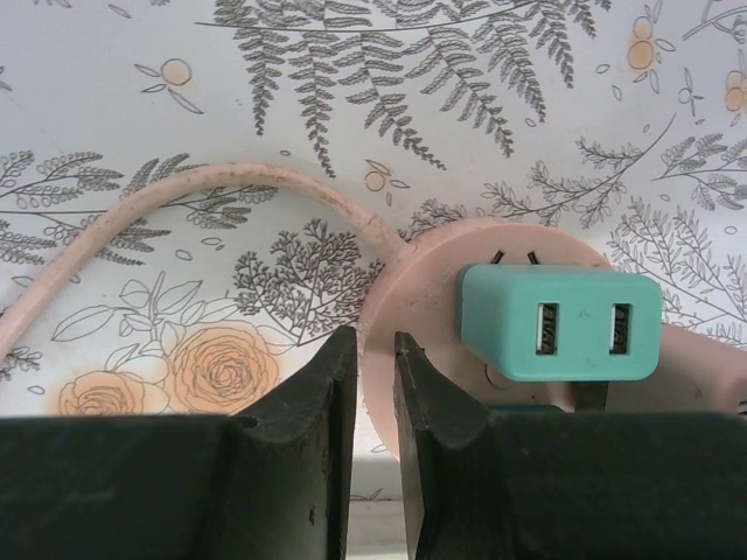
**Question:** To keep a tool well away from the round pink socket, on which side of the teal plug should it wait, left or right in the image?
**Answer:** right

**Question:** If the round pink socket were spun around to face directly away from the teal plug, which side of the picture would it be facing, left or right?
**Answer:** left

